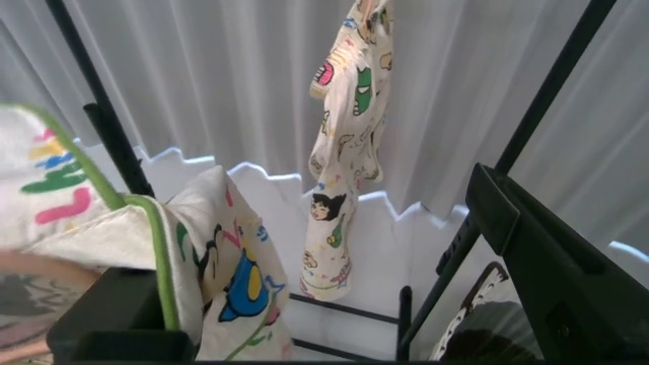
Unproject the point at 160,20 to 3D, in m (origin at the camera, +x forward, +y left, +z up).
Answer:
(1.127, 0.554, 0.559)

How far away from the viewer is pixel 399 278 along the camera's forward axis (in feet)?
3.98

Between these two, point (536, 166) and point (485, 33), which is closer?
point (485, 33)

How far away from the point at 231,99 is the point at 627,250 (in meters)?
1.72

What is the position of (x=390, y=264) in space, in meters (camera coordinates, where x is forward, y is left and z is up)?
(1.256, -0.271, -0.316)

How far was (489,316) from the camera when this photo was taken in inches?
34.64

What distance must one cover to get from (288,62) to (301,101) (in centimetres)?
15.4

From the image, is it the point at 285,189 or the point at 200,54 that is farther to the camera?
the point at 285,189

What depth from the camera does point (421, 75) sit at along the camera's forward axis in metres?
1.03

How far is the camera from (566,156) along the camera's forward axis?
1.09 meters

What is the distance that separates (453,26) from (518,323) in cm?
81.9

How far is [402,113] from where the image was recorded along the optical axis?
3.779 ft

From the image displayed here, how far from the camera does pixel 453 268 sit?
26.33 inches

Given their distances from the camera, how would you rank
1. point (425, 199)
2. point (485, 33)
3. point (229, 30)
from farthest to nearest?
point (425, 199) > point (229, 30) > point (485, 33)

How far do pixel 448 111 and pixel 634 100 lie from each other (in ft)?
1.66

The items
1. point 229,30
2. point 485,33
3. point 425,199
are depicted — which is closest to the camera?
point 485,33

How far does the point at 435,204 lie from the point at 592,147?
0.56 m

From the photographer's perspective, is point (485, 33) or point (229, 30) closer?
point (485, 33)

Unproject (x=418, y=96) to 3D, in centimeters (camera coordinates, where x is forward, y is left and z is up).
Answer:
(107.7, -32.3, 28.1)

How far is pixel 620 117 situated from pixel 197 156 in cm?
163.7

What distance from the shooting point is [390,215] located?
4.639 feet

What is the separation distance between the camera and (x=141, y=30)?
1.16 meters

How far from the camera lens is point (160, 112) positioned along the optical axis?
1.45m
